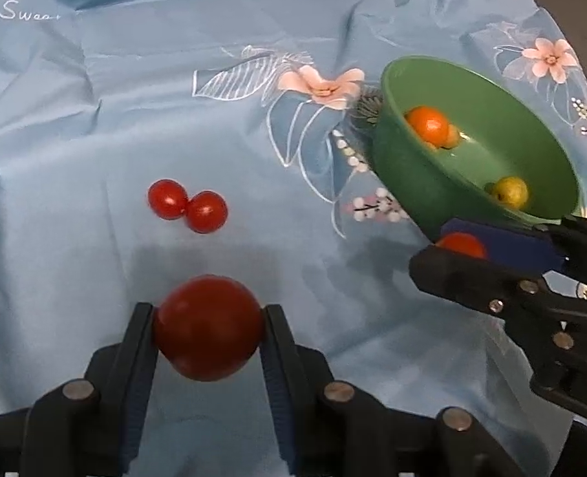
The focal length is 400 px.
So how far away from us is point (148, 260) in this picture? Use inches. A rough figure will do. 10 inches.
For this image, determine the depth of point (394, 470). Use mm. 60 millimeters.
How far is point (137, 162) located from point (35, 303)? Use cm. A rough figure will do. 14 centimeters.
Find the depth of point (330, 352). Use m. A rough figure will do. 0.23 meters.
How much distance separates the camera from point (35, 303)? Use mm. 204 millimeters.
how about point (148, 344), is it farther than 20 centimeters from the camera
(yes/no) No.
